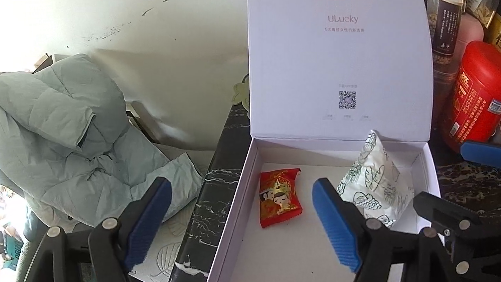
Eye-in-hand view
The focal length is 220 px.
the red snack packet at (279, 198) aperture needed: 4.5 cm.
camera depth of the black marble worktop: 28.7 cm.
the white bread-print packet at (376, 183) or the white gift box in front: The white bread-print packet.
